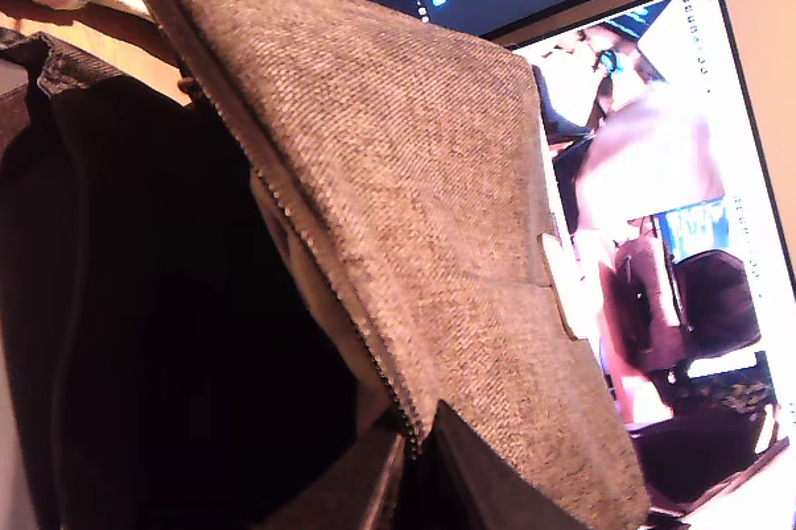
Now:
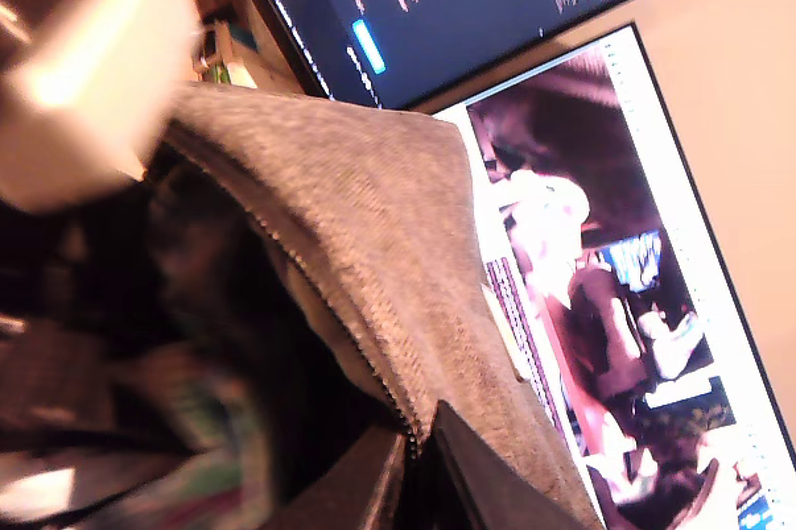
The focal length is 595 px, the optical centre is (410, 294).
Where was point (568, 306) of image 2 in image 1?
[614, 276]
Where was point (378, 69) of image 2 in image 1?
[437, 1]
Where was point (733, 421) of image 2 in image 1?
[774, 399]
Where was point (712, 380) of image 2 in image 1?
[757, 354]
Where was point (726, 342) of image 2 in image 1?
[776, 318]
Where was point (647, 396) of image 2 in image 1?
[688, 367]
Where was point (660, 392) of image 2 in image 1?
[703, 364]
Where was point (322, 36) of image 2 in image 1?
out of view
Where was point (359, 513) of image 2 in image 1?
on the gripper
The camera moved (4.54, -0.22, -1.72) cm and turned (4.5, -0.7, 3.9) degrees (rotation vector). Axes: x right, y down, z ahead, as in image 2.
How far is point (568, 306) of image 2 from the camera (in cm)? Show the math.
Match in image 1: (614, 276)
Lens distortion: small
Corrected for the turn = (614, 276) rotated by (-4.5, 0.7, -3.9) degrees = (622, 309)
Parallax in x = 622 - 568 = 54 px
Pixels from centre = 622 - 410 = 212 px
Depth = (focal length * move right - pixels from centre * move ahead) / parallax = (595 * 4.54 - 212 * (-1.72)) / 54 = (2701.3 - (-364.64)) / 54 = 3065.94 / 54 = 56.8 cm
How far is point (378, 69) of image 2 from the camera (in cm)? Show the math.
Match in image 1: (437, 1)
Lens distortion: small
Corrected for the turn = (437, 1) rotated by (-4.5, 0.7, -3.9) degrees = (425, 56)
Parallax in x = 425 - 378 = 47 px
Pixels from centre = 425 - 410 = 15 px
Depth = (focal length * move right - pixels from centre * move ahead) / parallax = (595 * 4.54 - 15 * (-1.72)) / 47 = (2701.3 - (-25.8)) / 47 = 2727.1 / 47 = 58.0 cm
